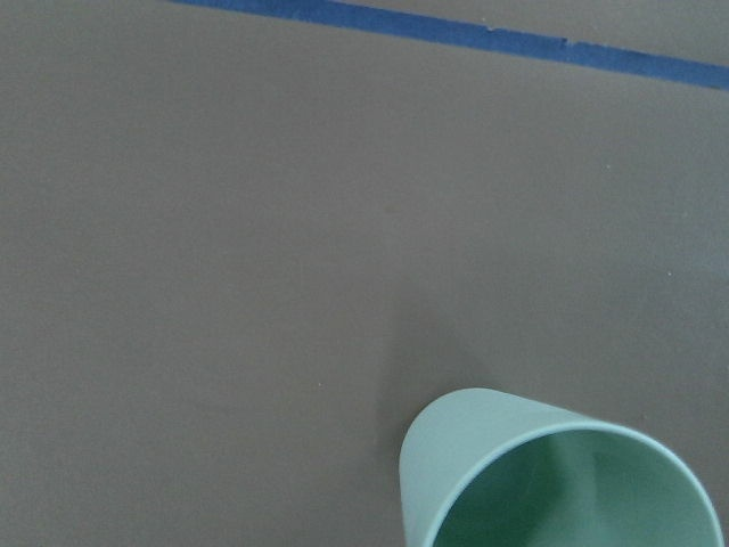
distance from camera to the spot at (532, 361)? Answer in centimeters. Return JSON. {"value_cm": 21.0}
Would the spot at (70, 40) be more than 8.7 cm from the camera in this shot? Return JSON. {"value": true}
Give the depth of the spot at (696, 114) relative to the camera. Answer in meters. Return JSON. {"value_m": 0.217}
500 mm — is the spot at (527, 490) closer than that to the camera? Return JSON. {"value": true}
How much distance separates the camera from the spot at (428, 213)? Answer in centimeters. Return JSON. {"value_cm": 20.6}
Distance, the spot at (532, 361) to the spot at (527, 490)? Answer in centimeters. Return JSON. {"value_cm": 4.9}
